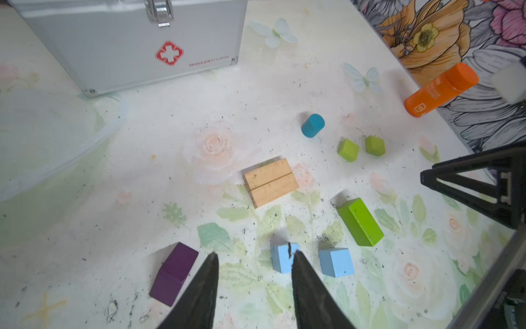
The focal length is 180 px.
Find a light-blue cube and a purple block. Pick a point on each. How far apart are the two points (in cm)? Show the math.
Light-blue cube: at (335, 258), depth ≈ 24.5 cm
Purple block: at (174, 271), depth ≈ 20.0 cm
Difference across the image ≈ 19.3 cm
Depth difference = 24.5 - 20.0 = 4.5 cm
Distance = √(difference across the image² + depth difference²) = √(19.3² + 4.5²) = 19.8 cm
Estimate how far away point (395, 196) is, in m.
0.34
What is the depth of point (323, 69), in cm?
42.7
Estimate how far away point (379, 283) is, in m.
0.28
